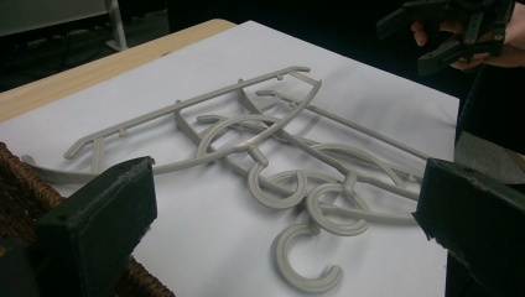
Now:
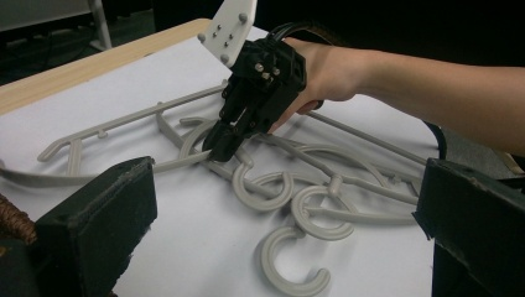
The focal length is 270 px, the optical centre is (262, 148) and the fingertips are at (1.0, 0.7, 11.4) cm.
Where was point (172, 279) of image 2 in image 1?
[191, 269]
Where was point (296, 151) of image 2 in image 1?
[311, 149]
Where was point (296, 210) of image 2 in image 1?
[311, 207]
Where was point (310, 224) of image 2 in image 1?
[325, 220]
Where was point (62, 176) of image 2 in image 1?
[87, 173]
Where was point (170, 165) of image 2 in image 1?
[186, 163]
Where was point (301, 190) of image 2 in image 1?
[316, 188]
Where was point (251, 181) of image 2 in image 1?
[267, 178]
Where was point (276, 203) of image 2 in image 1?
[290, 202]
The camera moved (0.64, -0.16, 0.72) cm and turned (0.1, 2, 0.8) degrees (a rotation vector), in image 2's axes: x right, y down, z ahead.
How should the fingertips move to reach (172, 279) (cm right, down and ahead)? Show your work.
Match in image 1: (191, 269)
Lens distortion: small, but the parallax is too slight for a reliable depth
Depth by eye: about 22.7 cm
Right of the camera = (x - centre x) * depth / focal length = (172 - 262) * 22.7 / 270 = -7.6 cm
Down from the camera = (y - centre y) * depth / focal length = (279 - 148) * 22.7 / 270 = 11.0 cm
Offset = (right, down, depth) - fingertips = (-7.6, 11.0, 22.7) - (1.0, 0.7, 11.4) = (-8.6, 10.3, 11.3) cm
If I closed now, would that point be between the fingertips? no
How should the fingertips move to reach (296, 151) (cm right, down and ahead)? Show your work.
Match in image 1: (311, 149)
Lens distortion: small
With the camera's turn undone = (311, 149) rotated by (-0.1, -2, -0.8) degrees = (301, 149)
Shift in x = 301 - 296 = 5 px, too small to triangulate
Depth by eye: about 34.7 cm
Right of the camera = (x - centre x) * depth / focal length = (296 - 262) * 34.7 / 270 = 4.4 cm
Down from the camera = (y - centre y) * depth / focal length = (151 - 148) * 34.7 / 270 = 0.4 cm
Offset = (right, down, depth) - fingertips = (4.4, 0.4, 34.7) - (1.0, 0.7, 11.4) = (3.4, -0.3, 23.3) cm
If I closed now, would that point be between the fingertips? no
